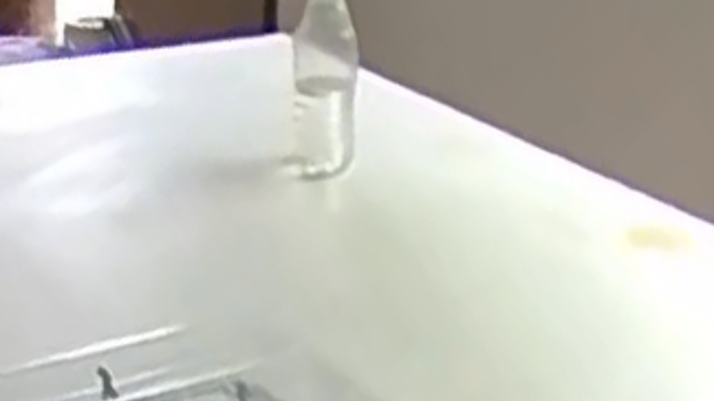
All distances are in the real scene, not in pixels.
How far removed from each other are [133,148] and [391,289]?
0.406 m

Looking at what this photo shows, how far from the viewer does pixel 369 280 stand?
108.1 centimetres

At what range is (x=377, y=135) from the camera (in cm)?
116.9

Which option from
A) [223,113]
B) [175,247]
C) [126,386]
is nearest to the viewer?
[126,386]

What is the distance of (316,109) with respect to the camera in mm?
1181

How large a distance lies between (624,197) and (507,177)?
9.4 centimetres

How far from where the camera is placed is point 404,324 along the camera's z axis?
105.7 cm

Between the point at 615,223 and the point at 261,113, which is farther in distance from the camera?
the point at 261,113

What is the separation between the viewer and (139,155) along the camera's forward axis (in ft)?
4.527

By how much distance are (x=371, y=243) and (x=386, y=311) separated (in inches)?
2.53

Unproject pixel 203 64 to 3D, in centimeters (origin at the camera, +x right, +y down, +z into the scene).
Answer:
(-15.5, -13.6, 144.3)

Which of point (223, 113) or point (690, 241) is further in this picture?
point (223, 113)

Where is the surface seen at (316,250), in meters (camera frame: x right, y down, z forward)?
(-0.032, 0.038, 1.098)

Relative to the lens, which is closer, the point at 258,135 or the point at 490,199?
the point at 490,199

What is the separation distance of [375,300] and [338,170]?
0.140m

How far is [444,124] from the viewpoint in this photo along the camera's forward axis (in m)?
1.152

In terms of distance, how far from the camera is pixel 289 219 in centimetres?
112.4

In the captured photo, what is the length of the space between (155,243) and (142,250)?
12 mm

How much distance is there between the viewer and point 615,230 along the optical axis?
1089 millimetres

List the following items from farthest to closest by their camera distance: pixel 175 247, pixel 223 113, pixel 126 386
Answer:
pixel 223 113
pixel 175 247
pixel 126 386

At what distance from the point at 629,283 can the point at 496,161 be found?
149 mm

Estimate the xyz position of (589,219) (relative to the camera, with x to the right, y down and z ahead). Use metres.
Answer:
(0.179, 0.014, 1.094)

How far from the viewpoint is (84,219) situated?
117.0cm
